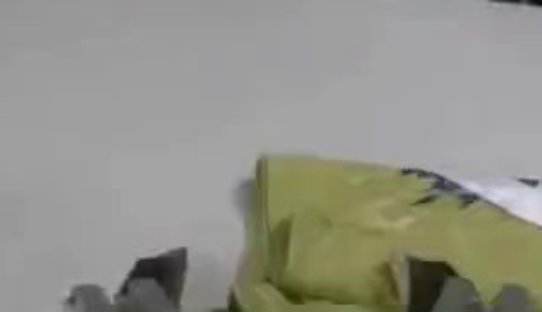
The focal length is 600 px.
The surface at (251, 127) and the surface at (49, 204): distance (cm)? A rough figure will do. Roughly 13 cm in a straight line.
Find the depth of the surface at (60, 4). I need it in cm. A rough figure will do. I'd estimate 47 cm.
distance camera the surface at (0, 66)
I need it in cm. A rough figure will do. Estimated at 38 cm.
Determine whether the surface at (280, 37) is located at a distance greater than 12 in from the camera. yes
